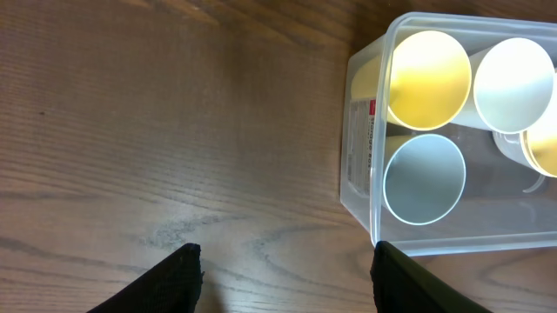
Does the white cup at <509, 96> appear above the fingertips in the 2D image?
Yes.
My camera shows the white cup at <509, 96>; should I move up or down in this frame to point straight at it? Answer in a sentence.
It has to go up to point at the white cup at <509, 96>.
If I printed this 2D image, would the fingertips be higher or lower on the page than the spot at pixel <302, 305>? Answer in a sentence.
The fingertips are higher in the 2D image.
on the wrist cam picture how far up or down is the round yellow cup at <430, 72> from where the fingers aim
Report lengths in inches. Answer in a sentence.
Nudge it 1.2 inches up.
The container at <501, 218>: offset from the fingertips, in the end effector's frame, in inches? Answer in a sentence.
In the end effector's own frame, reaching the container at <501, 218> takes a move of 11.3 inches to the right, 6.3 inches down and 8.8 inches forward.
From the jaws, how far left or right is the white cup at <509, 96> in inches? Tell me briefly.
For the white cup at <509, 96>: 7.8 inches to the right.
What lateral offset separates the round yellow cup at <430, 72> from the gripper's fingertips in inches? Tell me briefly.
Approximately 5.3 inches to the right.
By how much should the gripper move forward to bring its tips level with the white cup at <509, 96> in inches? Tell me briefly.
Close to 6.8 inches.
